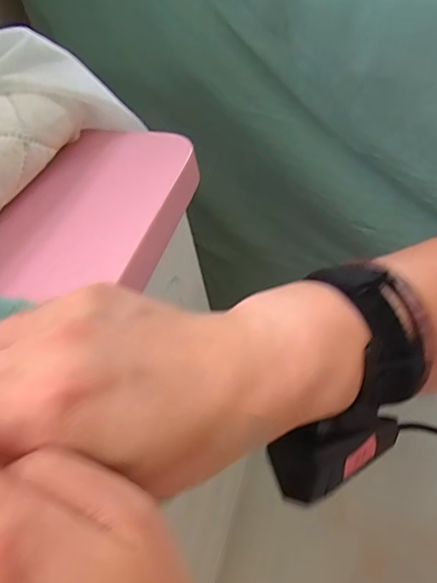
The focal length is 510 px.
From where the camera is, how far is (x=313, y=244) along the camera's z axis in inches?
22.57

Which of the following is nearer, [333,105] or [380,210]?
[333,105]

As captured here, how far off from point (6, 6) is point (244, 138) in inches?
9.70

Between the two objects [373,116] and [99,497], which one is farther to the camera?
[373,116]

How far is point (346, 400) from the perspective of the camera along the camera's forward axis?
20.2 centimetres

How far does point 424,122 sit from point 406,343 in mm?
301

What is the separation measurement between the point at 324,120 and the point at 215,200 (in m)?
0.159

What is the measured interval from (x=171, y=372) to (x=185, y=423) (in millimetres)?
17

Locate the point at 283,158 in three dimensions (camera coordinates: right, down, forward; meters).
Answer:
(0.067, -0.132, 0.497)

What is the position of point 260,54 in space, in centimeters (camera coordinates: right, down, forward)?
(4.0, -20.7, 44.2)

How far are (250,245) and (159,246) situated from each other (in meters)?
0.294

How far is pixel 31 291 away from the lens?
0.301 metres

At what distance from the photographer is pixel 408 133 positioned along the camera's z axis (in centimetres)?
44.7

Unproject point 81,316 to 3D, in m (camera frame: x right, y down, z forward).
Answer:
(-0.044, 0.008, 0.177)

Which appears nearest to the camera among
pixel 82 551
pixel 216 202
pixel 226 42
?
pixel 82 551

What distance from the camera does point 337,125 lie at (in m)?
0.462

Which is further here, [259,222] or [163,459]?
[259,222]

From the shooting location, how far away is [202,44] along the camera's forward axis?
44.6cm

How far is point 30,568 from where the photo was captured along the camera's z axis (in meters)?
0.122

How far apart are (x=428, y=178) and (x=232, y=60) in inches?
8.39

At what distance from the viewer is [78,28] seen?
1.554 ft

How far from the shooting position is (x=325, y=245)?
0.568 metres

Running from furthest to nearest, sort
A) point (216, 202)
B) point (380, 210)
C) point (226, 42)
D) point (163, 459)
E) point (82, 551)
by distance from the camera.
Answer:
point (216, 202) > point (380, 210) > point (226, 42) > point (163, 459) > point (82, 551)
